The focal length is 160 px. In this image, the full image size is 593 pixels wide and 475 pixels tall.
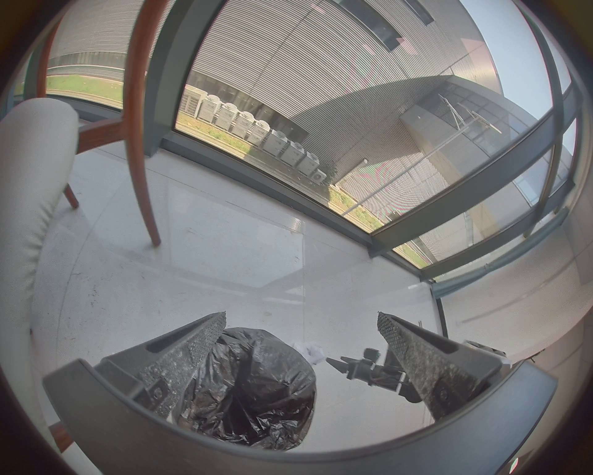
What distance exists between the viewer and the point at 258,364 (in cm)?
20.3

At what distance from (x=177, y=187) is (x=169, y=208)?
90mm

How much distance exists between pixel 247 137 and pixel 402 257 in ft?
5.694

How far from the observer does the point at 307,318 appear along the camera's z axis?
591 mm

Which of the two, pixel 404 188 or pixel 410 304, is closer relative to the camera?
pixel 404 188

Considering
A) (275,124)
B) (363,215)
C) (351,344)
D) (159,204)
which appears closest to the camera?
(159,204)

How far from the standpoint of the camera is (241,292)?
483 millimetres

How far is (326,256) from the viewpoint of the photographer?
81.9 cm

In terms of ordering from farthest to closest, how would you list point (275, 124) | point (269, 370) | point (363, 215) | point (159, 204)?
1. point (363, 215)
2. point (275, 124)
3. point (159, 204)
4. point (269, 370)

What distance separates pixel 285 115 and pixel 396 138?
1.569ft

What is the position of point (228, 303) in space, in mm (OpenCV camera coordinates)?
(-206, 199, 440)

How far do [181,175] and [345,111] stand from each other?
65.7 cm

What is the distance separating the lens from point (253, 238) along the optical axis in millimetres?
592

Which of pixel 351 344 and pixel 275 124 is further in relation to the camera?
pixel 351 344

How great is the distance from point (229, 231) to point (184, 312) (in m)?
0.299

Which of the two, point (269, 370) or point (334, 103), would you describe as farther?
point (334, 103)

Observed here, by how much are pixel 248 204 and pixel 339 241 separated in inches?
22.84

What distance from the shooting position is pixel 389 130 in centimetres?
53.2

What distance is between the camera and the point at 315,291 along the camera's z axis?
2.214 feet

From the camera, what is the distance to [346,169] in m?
0.711

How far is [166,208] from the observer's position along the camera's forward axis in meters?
0.426

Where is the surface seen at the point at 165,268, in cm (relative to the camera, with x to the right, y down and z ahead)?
(-36.5, 8.6, 36.5)

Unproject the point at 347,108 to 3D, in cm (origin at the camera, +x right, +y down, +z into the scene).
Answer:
(18.7, -47.3, 47.8)
